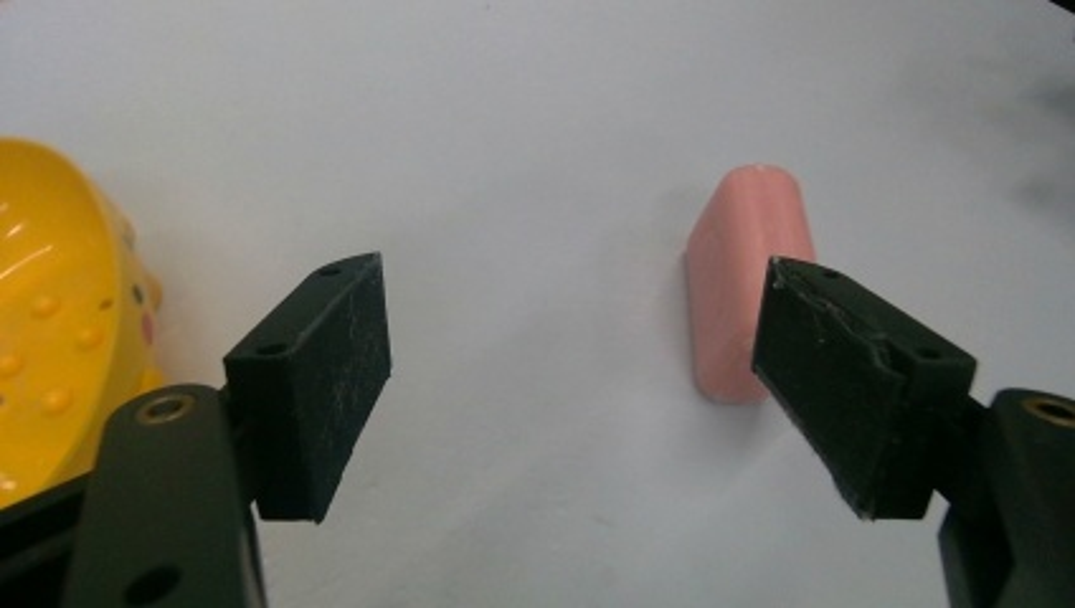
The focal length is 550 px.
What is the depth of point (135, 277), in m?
0.158
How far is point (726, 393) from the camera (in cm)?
20.1
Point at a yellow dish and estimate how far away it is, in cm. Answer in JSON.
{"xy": [79, 290], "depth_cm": 18.3}
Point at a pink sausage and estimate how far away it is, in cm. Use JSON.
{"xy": [751, 226], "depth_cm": 19.0}
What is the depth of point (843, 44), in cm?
34.1
